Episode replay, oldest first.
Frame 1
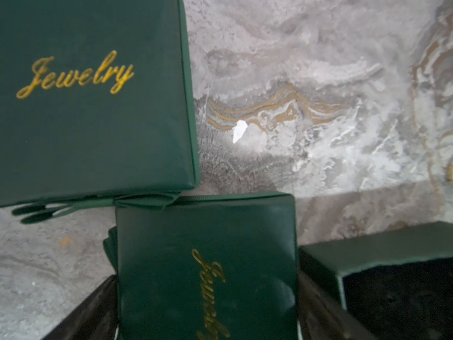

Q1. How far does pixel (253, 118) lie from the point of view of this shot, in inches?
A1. 4.3

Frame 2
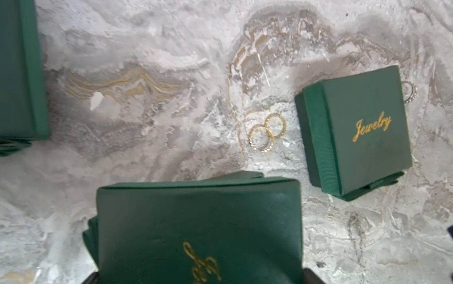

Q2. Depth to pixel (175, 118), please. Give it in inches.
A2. 6.4

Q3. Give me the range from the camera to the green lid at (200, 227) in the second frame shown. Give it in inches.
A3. 3.0

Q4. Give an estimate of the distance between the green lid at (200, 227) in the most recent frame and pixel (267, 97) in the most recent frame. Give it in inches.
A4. 5.5

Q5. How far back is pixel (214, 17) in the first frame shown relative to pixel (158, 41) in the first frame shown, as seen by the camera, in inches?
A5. 1.5

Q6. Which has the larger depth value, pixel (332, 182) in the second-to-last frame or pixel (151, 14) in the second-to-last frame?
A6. pixel (332, 182) in the second-to-last frame

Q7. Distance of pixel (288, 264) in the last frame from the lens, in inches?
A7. 3.2

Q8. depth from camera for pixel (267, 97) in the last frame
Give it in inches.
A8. 7.7

